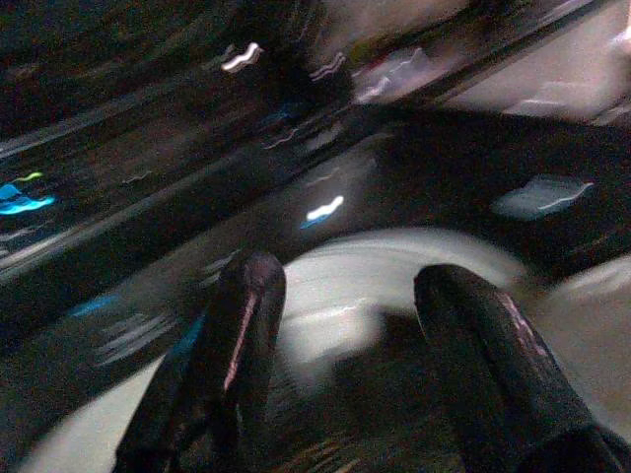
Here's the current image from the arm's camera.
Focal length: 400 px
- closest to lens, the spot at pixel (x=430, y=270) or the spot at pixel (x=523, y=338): the spot at pixel (x=523, y=338)
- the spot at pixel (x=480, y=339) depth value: 69 mm
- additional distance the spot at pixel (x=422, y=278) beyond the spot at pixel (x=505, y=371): 40 mm
